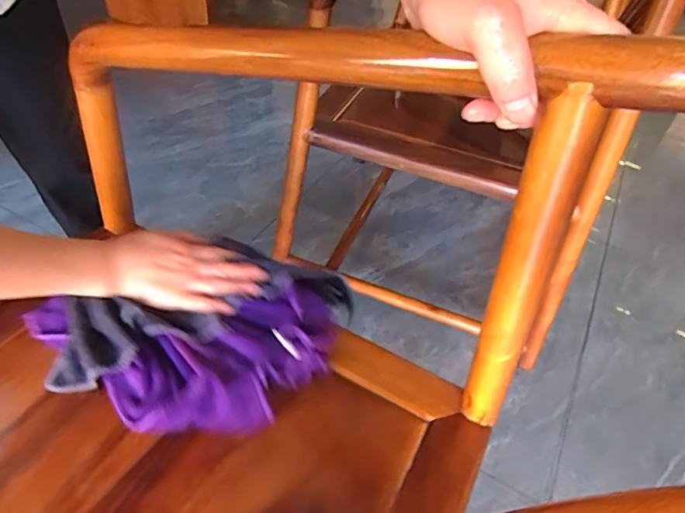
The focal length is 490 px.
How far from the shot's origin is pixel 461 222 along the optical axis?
1.398 meters

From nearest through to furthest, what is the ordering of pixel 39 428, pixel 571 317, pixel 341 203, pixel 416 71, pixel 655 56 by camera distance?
pixel 655 56 < pixel 416 71 < pixel 39 428 < pixel 571 317 < pixel 341 203

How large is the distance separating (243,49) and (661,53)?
243mm

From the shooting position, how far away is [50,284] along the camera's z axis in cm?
40.9

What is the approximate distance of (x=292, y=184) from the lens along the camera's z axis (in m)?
0.901

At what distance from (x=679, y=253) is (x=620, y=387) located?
0.569 metres

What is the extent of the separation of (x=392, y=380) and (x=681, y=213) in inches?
58.39

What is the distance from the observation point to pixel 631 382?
39.90 inches

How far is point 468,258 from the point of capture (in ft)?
4.337

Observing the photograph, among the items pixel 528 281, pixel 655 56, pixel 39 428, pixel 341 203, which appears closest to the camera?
pixel 655 56

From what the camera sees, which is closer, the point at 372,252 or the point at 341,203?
the point at 372,252

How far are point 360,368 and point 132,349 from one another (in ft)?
0.708

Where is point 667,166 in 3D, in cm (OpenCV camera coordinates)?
(119.0, -32.8, 180.5)

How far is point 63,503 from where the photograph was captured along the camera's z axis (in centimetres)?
36.8

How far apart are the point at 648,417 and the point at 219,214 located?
1074 mm

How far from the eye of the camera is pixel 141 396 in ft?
1.409

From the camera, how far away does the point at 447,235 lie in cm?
136.2

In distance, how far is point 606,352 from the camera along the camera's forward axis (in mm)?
1070

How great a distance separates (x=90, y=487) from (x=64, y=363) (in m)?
0.121

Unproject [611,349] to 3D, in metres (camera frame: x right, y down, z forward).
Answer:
(0.586, 0.204, 1.071)

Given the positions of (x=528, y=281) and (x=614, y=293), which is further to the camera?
(x=614, y=293)

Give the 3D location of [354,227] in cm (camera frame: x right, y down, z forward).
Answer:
(2.9, -7.0, 116.2)

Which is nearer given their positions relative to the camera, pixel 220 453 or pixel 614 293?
pixel 220 453
